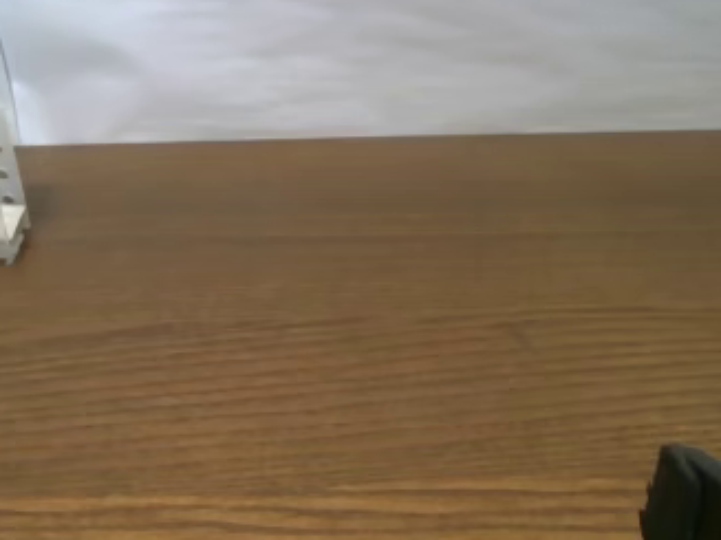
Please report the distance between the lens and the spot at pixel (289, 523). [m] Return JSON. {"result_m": 0.295}
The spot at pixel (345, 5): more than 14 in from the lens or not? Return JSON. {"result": true}
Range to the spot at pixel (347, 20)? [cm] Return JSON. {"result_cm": 58.1}
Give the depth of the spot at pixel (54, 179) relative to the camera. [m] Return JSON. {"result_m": 0.549}
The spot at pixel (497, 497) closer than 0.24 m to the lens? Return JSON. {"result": false}
